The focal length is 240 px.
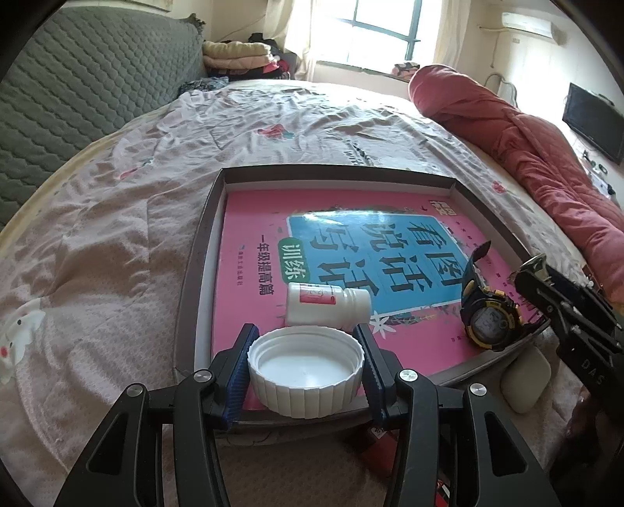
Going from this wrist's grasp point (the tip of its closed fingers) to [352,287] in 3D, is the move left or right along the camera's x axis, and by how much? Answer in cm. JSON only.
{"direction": "right", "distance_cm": 3.1}

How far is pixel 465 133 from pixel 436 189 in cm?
79.8

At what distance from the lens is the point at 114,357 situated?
10.6 cm

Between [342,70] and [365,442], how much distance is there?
300.3cm

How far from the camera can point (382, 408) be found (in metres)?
0.06

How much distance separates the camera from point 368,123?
49.0 cm

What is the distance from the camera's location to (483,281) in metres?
0.18

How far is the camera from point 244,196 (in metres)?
0.23

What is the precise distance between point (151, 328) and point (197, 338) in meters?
0.04

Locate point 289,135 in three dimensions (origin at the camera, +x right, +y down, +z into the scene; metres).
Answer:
(-0.034, -0.240, 0.391)

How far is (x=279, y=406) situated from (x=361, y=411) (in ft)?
0.12

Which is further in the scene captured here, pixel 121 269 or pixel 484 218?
pixel 484 218

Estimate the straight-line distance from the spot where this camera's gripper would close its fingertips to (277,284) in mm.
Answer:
45

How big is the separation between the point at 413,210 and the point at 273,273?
179 millimetres

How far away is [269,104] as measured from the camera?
0.53 meters

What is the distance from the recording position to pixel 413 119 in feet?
2.16

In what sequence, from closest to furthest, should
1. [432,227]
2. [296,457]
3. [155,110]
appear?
1. [296,457]
2. [432,227]
3. [155,110]

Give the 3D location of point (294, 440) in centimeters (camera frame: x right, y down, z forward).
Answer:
(-0.7, 8.7, 9.8)

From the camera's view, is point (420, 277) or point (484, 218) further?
point (484, 218)

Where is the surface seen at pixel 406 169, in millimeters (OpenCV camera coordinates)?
(167, -167, 360)

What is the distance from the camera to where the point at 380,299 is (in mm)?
161

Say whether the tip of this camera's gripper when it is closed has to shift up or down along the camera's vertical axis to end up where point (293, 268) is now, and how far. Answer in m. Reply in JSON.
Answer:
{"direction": "up", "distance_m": 0.034}

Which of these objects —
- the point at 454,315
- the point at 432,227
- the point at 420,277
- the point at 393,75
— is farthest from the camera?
the point at 393,75

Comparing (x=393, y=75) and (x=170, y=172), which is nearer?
(x=170, y=172)

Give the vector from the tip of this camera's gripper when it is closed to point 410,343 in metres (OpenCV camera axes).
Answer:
(0.065, 0.014, 0.008)

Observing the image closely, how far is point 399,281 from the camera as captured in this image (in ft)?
0.57
